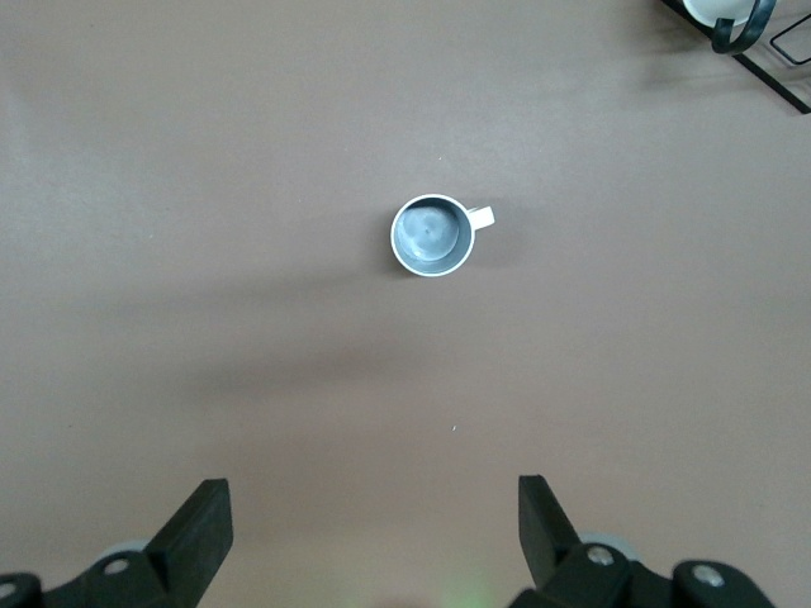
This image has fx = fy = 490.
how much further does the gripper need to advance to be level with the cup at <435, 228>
It's 16.9 inches.
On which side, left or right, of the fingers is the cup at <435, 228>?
That's right.
